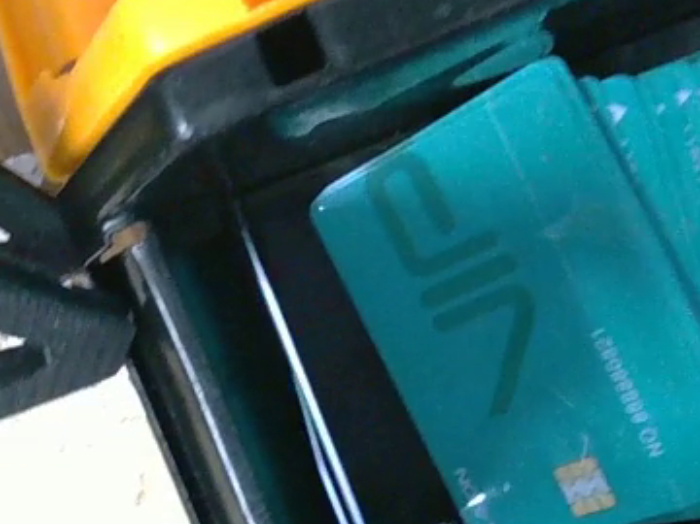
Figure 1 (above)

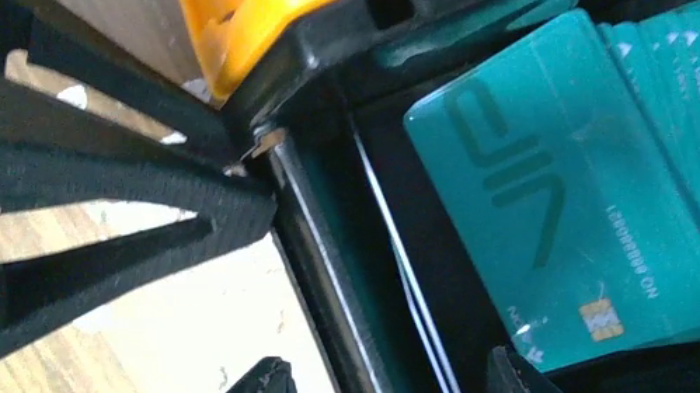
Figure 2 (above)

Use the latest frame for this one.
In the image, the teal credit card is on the right.
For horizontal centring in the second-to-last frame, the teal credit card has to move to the left.
